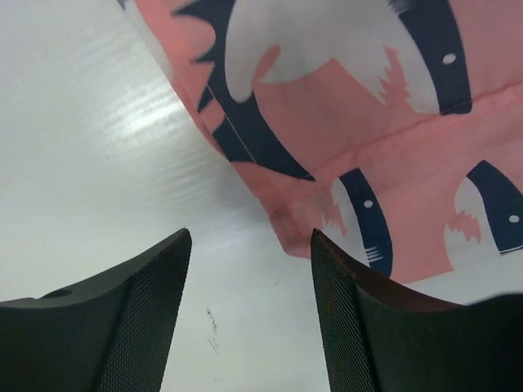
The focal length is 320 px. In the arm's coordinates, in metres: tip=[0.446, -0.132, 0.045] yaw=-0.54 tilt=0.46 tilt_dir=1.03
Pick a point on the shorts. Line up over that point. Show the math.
Shorts: pixel (368, 122)
Going straight down, the gripper lands at: (250, 205)
Offset right in the picture ≈ 0.052 m
Offset up in the picture ≈ 0.049 m
Picture right, in the arm's axes = (cos(yaw), sin(yaw)) = (cos(-0.54), sin(-0.54)) = (0.858, -0.514)
Picture up, in the arm's axes = (-sin(yaw), cos(yaw)) = (0.514, 0.858)
Move = offset right × picture right + offset up × picture up = 0.052 × (0.858, -0.514) + 0.049 × (0.514, 0.858) = (0.070, 0.015) m
Goal = tip + move = (0.446, -0.132) + (0.070, 0.015) = (0.516, -0.117) m
Distance to move = √(0.070² + 0.015²) = 0.072 m
Lined up to begin with (within 0.02 m)? 0.072 ≥ 0.02, so no
